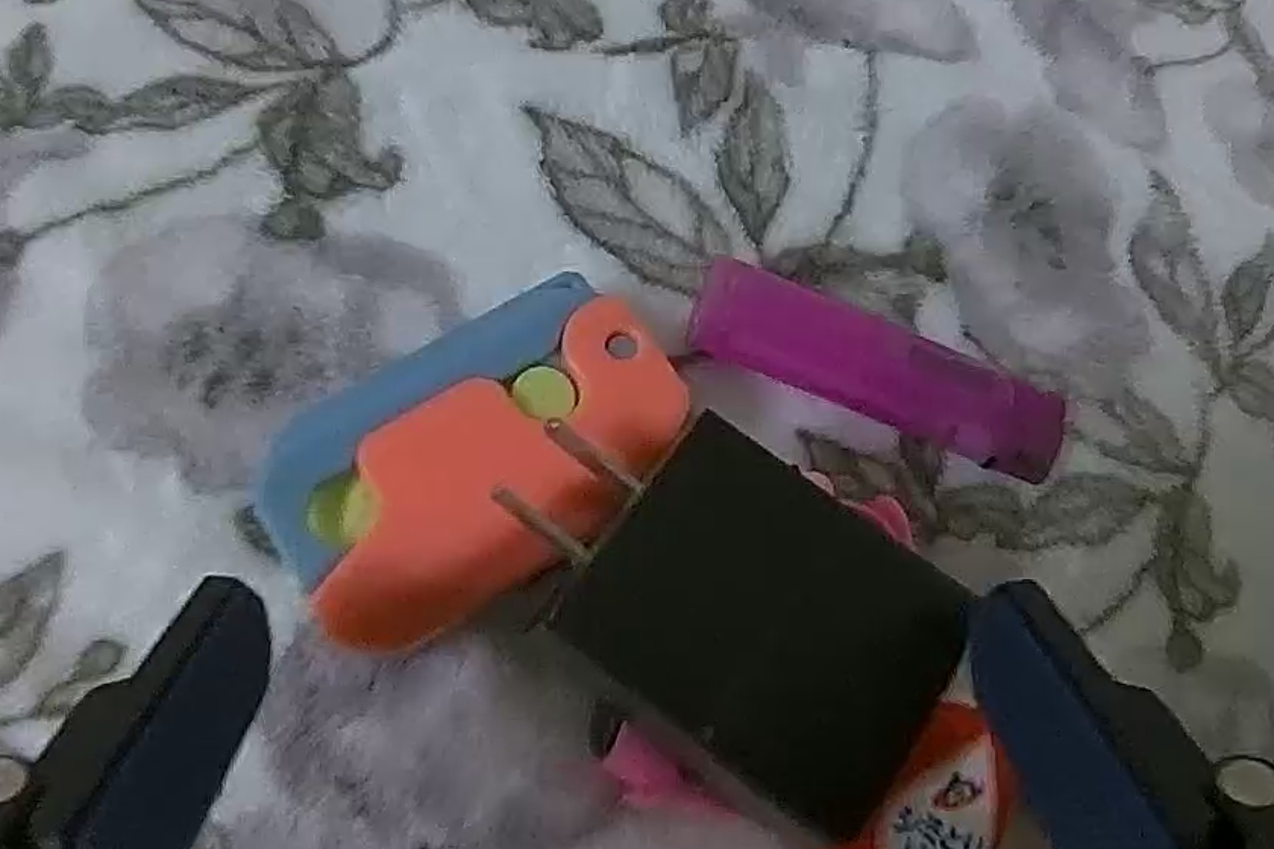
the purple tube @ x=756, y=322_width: 1.8 centimeters
